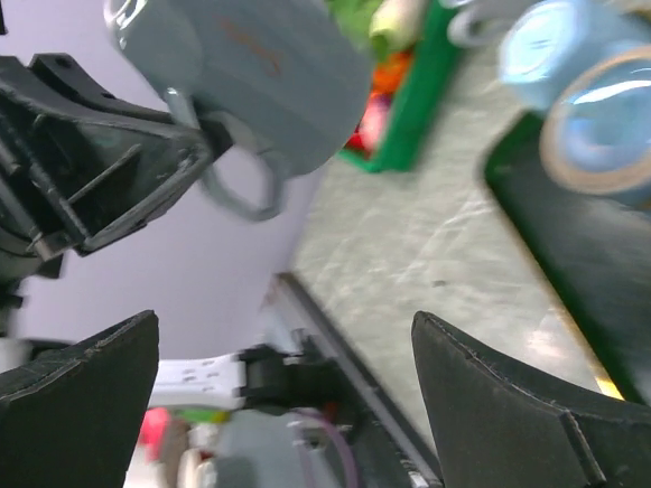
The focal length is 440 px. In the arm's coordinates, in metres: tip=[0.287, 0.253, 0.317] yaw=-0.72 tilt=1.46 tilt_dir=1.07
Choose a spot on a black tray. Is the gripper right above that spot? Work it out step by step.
Black tray: pixel (589, 243)
Spot straight below the gripper: right of the picture
Offset right in the picture ≈ -0.045 m
Offset up in the picture ≈ 0.126 m
Picture right, in the arm's axes = (cos(yaw), sin(yaw)) = (cos(-0.72), sin(-0.72)) = (0.752, -0.659)
Picture up, in the arm's axes = (-sin(yaw), cos(yaw)) = (0.659, 0.752)
Move = offset right × picture right + offset up × picture up = -0.045 × (0.752, -0.659) + 0.126 × (0.659, 0.752) = (0.049, 0.124) m
Target = tip + move = (0.287, 0.253) + (0.049, 0.124) = (0.336, 0.377) m
Length of the move = √(0.049² + 0.124²) = 0.133 m
Lined up (within 0.02 m)? 0.133 ≥ 0.02, so no
